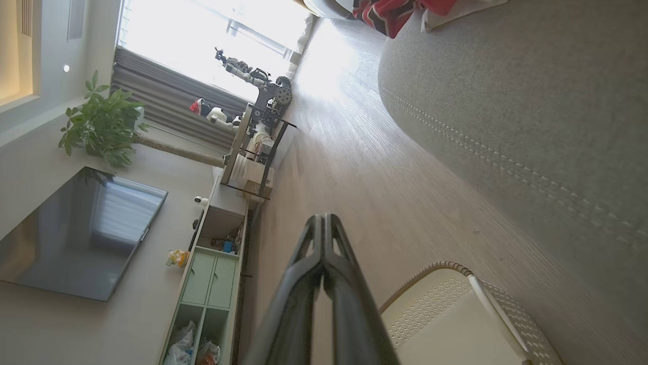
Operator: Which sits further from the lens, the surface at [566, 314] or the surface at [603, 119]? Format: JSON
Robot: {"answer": "surface at [566, 314]"}
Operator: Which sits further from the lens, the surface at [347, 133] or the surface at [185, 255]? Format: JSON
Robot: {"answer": "surface at [185, 255]"}
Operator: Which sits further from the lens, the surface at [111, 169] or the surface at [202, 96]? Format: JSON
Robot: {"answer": "surface at [202, 96]"}
